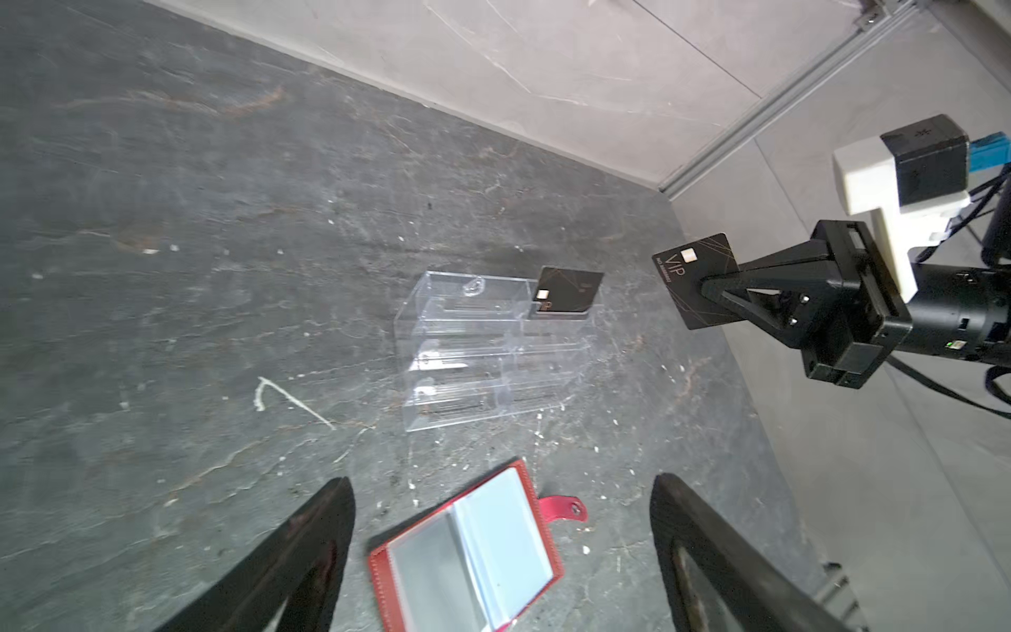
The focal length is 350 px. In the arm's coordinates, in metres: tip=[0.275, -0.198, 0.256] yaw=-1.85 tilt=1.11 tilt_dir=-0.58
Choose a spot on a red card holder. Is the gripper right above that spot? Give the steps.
Red card holder: at (556, 507)
Where the gripper would land: (340, 527)
Offset right in the image ≈ 0.202 m
Offset up in the image ≈ 0.016 m
Image right, in the arm's axes = (cos(yaw), sin(yaw)) = (cos(-1.85), sin(-1.85)) = (-0.276, -0.961)
Image up, in the arm's axes = (-sin(yaw), cos(yaw)) = (0.961, -0.276)
Move = offset right × image right + offset up × image up = 0.202 × (-0.276, -0.961) + 0.016 × (0.961, -0.276) = (-0.040, -0.199) m
Goal = tip + move = (0.275, -0.198) + (-0.040, -0.199) = (0.235, -0.397) m
Distance to move = √((-0.040)² + (-0.199)²) = 0.203 m
Lined up (within 0.02 m)? 0.203 ≥ 0.02, so no
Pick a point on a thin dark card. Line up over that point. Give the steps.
Thin dark card: at (566, 288)
Where the gripper would land: (340, 527)
Offset right in the image ≈ 0.159 m
Offset up in the image ≈ 0.196 m
Image right, in the arm's axes = (cos(yaw), sin(yaw)) = (cos(-1.85), sin(-1.85)) = (-0.276, -0.961)
Image up, in the arm's axes = (-sin(yaw), cos(yaw)) = (0.961, -0.276)
Move = offset right × image right + offset up × image up = 0.159 × (-0.276, -0.961) + 0.196 × (0.961, -0.276) = (0.144, -0.207) m
Goal = tip + move = (0.275, -0.198) + (0.144, -0.207) = (0.419, -0.405) m
Distance to move = √(0.144² + (-0.207)²) = 0.252 m
Lined up to begin with (within 0.02 m)? 0.252 ≥ 0.02, so no
